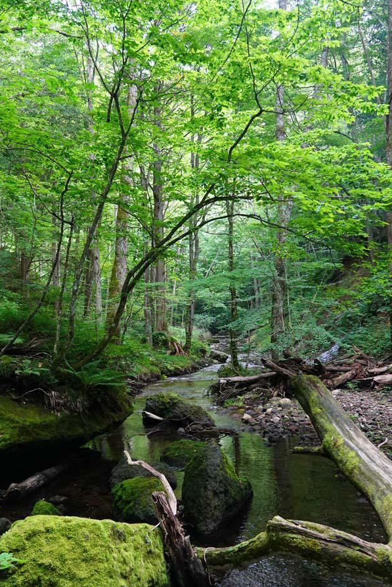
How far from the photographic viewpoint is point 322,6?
6.41 meters

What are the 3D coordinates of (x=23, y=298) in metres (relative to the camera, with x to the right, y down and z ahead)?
(-4.75, 0.17, 11.17)

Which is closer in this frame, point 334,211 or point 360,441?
point 360,441

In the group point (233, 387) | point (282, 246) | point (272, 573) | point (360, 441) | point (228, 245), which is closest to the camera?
point (272, 573)

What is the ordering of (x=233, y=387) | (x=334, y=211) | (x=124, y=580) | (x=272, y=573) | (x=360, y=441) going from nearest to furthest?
(x=124, y=580)
(x=272, y=573)
(x=360, y=441)
(x=334, y=211)
(x=233, y=387)

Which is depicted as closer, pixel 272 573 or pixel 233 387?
pixel 272 573

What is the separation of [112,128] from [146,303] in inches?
485

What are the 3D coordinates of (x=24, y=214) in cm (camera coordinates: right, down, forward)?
(-369, -165, 895)

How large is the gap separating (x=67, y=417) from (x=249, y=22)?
7106 mm

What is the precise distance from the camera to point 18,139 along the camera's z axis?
6.49 metres

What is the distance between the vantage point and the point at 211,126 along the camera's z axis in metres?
7.04

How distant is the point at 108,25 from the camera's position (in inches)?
281

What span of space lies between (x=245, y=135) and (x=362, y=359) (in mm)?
8413

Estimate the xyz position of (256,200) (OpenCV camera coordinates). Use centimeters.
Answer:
(104, -157, 728)

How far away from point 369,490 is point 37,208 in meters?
8.37

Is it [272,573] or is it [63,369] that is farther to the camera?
[63,369]

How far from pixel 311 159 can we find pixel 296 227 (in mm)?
1595

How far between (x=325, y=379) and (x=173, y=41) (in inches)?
338

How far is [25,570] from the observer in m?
3.24

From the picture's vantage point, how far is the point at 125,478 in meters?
6.52

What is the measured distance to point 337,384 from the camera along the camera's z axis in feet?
36.0

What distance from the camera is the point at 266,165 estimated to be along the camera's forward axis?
629 cm

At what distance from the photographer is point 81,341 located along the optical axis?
8.62m
